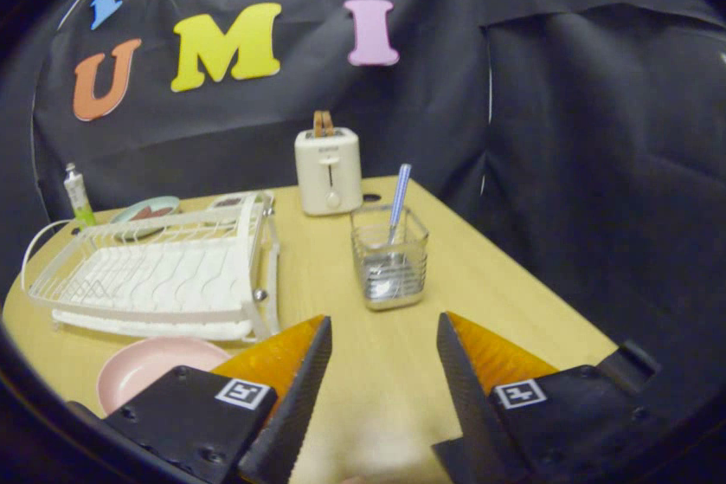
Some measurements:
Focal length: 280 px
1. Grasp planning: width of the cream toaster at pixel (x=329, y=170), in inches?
4.6 in or so.
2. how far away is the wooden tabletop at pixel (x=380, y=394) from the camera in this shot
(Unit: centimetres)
About 19.2 cm from the camera.
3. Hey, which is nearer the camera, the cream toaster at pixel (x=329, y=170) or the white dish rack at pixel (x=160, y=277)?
The white dish rack sits closer.
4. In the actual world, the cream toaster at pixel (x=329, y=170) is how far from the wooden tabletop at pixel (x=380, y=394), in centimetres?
I get 41.6 cm.
